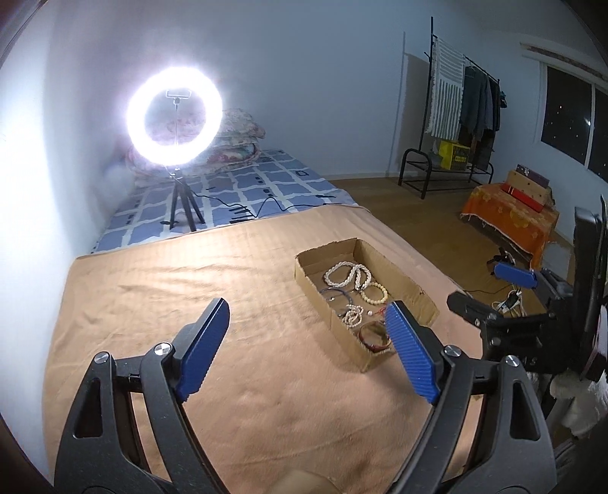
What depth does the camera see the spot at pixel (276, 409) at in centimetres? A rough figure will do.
27
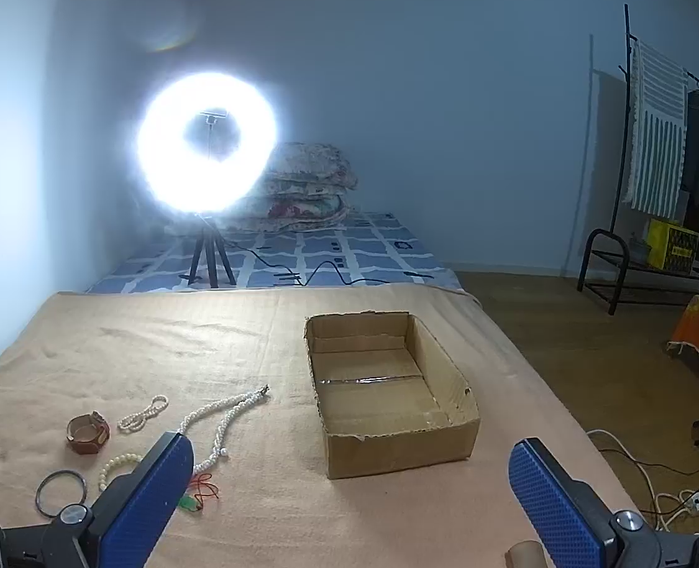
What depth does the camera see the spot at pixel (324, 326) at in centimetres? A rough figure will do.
54
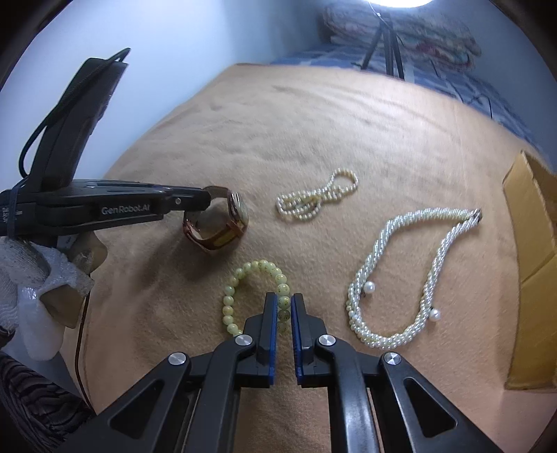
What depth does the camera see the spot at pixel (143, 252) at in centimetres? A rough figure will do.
18
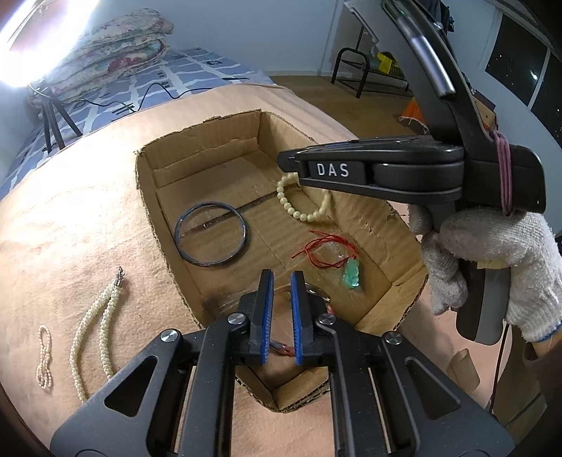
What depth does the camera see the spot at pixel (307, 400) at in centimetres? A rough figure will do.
8
